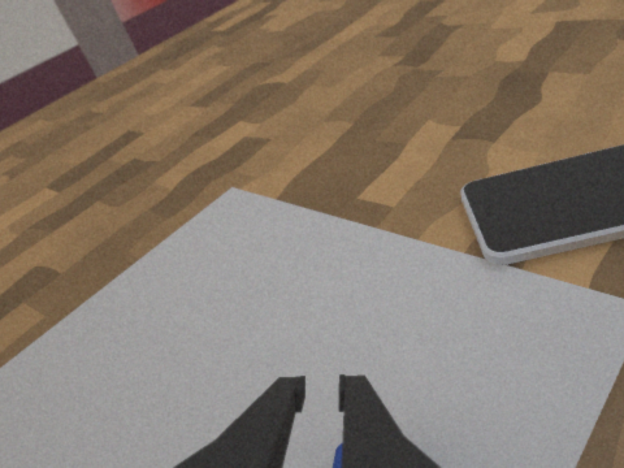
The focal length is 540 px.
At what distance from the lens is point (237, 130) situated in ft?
1.588

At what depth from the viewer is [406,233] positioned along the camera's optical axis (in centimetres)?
30.3

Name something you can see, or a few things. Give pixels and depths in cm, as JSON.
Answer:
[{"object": "phone", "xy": [612, 194], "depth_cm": 26.4}]

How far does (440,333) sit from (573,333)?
0.056m

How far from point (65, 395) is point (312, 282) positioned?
13.7cm

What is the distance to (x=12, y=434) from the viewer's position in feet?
0.891

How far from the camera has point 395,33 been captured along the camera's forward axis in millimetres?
567

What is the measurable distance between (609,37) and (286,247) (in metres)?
0.322

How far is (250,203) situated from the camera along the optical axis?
1.237 ft

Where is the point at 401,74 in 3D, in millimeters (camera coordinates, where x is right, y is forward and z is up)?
(80, 479, 144)

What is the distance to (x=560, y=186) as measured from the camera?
0.280 meters

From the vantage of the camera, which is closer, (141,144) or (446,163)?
(446,163)

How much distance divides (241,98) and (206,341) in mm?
325

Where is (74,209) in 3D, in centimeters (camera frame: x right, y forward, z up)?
(-19.3, 45.1, 2.0)

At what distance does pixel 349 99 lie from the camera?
0.469m

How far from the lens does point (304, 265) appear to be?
306mm
